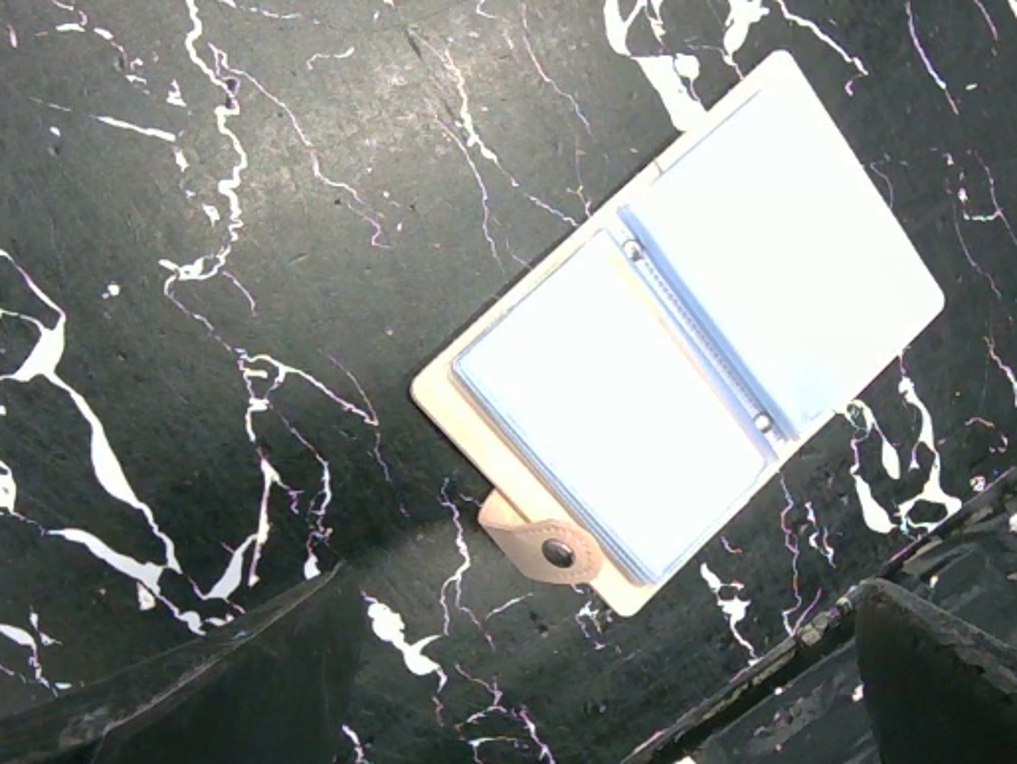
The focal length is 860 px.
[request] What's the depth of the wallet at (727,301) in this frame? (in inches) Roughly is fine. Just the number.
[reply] 11
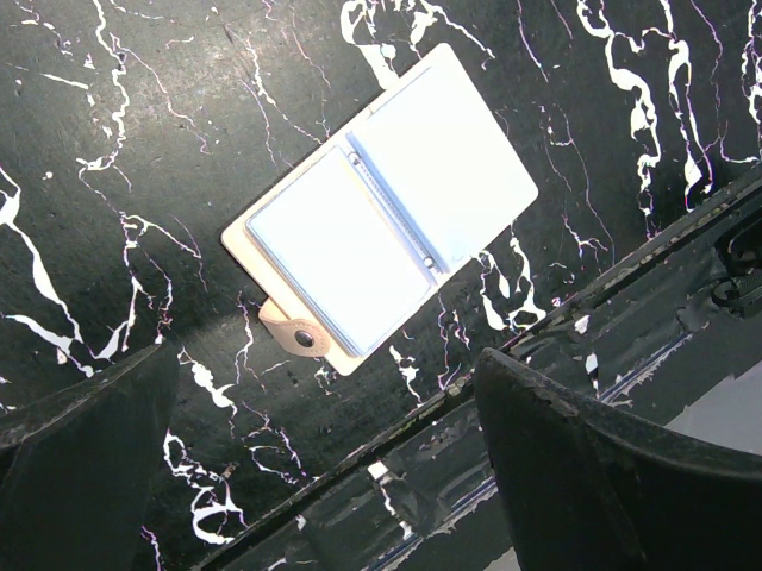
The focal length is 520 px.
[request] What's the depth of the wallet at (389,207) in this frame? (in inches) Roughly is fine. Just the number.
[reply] 11
